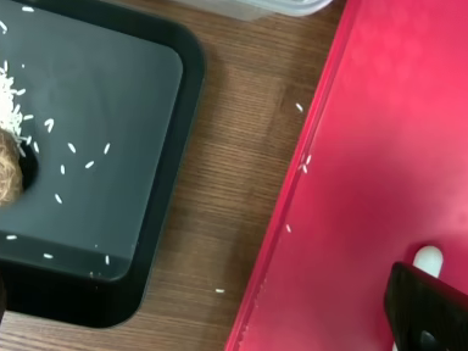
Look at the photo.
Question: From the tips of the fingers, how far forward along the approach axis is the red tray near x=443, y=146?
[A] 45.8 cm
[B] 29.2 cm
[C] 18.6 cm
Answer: [C] 18.6 cm

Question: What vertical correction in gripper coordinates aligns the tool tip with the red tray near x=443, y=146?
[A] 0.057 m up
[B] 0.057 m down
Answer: [B] 0.057 m down

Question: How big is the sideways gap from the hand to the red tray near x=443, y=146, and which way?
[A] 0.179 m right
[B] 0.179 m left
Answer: [A] 0.179 m right

